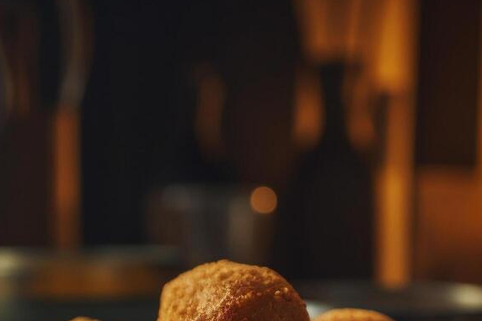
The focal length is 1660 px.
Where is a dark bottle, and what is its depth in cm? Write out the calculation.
Pixel: (329, 199)
Endpoints: (322, 276), (342, 62)
Size in the image = √((342 − 322)² + (276 − 62)²) = 215 px
Physical size ≈ 18.1 cm
Distance = focal length × physical size ÷ size in the image = 1660 × 18.1 ÷ 215 = 139.7 cm
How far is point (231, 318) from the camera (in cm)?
53.9
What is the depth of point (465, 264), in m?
1.659
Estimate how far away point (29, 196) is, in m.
1.181
